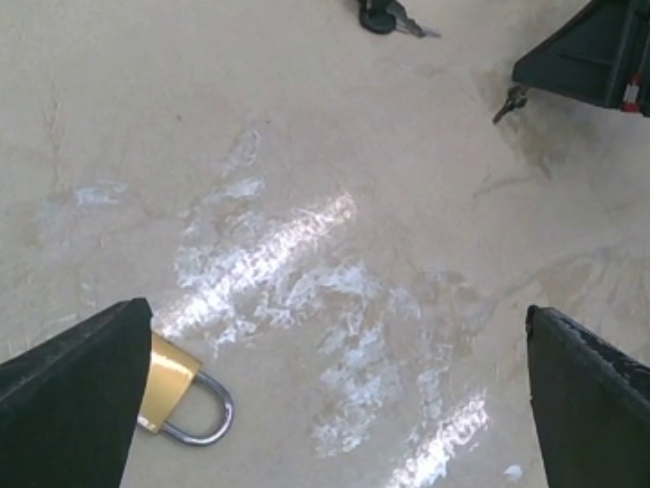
What is the distance between the surface at (531,147) and the surface at (87,281), measured point to point? Roughly is fine. 27 cm.
Camera-to-surface at (446,243) range? Roughly is fine. 39 cm.
From where the camera is, is the surface at (547,112) the more distant one compared to the surface at (87,281)? Yes.
Determine whether the surface at (531,147) is positioned farther from the camera than the surface at (29,22). Yes.
